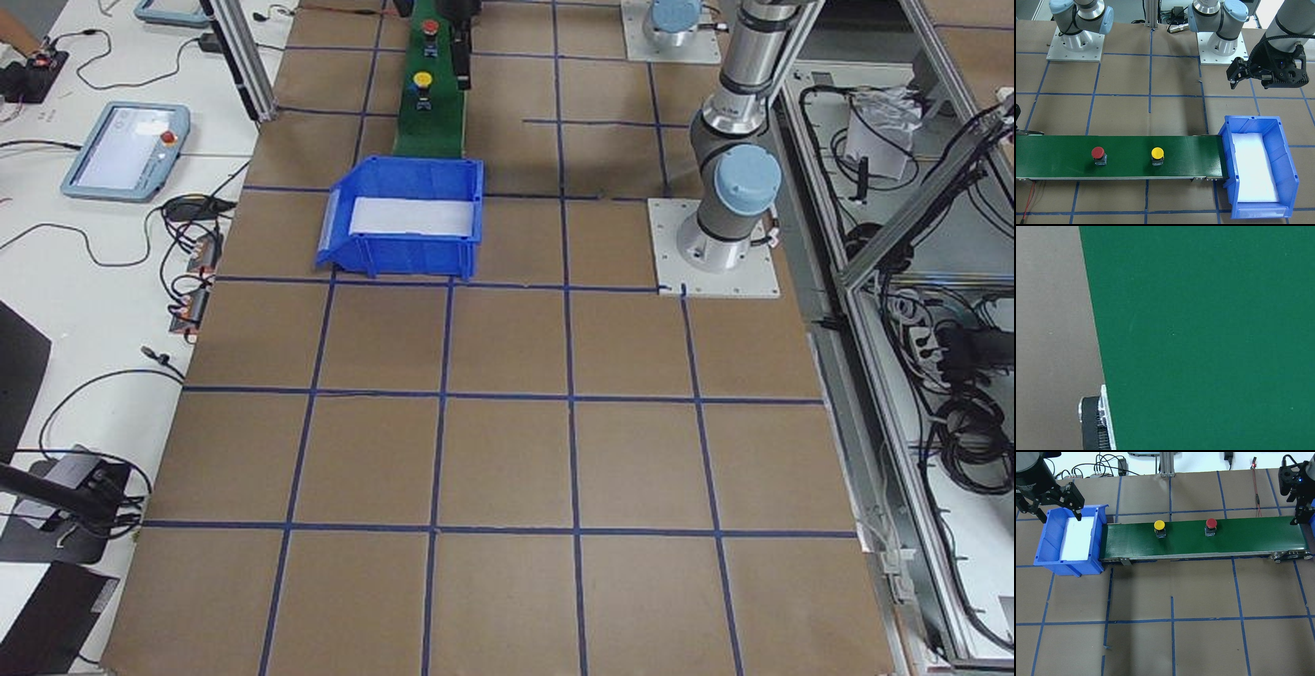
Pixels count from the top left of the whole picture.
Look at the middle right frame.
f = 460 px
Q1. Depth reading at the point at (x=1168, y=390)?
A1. It's roughly 0.260 meters from the lens.

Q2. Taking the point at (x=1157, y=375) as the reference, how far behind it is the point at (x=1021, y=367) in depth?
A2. About 0.085 meters.

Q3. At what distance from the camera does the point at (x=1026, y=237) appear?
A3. Roughly 0.330 meters from the viewpoint.

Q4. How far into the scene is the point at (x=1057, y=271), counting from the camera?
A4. It's about 0.331 meters away.

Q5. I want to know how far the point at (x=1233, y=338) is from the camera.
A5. 0.252 meters or so.

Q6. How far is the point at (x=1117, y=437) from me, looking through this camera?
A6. That's 0.267 meters.

